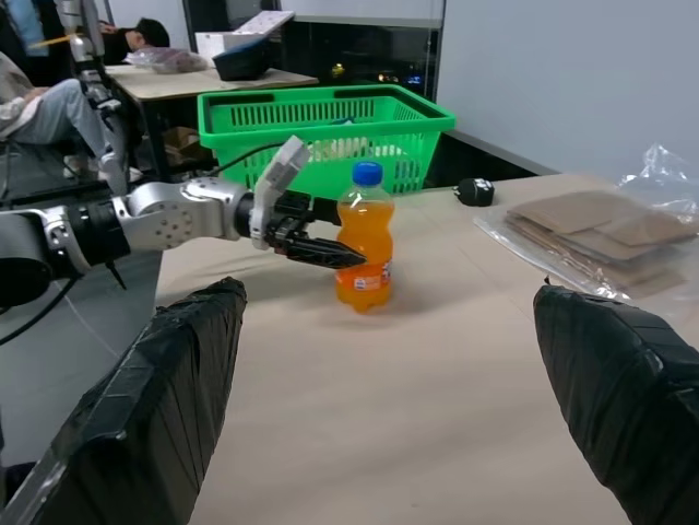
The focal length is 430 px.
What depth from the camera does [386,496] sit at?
281mm

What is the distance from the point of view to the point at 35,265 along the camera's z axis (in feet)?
1.152

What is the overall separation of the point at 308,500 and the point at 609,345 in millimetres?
260

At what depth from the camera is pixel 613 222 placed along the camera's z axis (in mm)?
512

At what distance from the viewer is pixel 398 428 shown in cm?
32.5

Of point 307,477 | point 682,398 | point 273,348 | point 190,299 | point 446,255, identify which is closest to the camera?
point 682,398

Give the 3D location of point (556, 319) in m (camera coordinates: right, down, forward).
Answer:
(0.045, 0.012, 0.092)

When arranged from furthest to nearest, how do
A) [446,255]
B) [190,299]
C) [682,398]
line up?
[446,255]
[190,299]
[682,398]

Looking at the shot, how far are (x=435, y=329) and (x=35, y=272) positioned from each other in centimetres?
35.4

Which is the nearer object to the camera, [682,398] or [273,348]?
[682,398]

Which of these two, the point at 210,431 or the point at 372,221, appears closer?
the point at 210,431

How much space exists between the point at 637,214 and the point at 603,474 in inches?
21.65

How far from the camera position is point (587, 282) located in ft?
1.520

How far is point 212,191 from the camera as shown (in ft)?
1.403

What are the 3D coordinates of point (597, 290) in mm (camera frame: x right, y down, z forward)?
(265, 29, 450)

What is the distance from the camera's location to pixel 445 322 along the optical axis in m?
0.427

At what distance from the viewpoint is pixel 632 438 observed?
6.8 centimetres

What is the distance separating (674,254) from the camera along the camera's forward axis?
0.467 meters

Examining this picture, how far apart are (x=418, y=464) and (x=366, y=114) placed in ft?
2.282

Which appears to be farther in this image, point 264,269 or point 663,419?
point 264,269

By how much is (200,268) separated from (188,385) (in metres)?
0.468

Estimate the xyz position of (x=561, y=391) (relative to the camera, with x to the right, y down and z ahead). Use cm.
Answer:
(4.5, 2.7, 8.9)

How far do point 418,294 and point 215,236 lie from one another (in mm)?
222
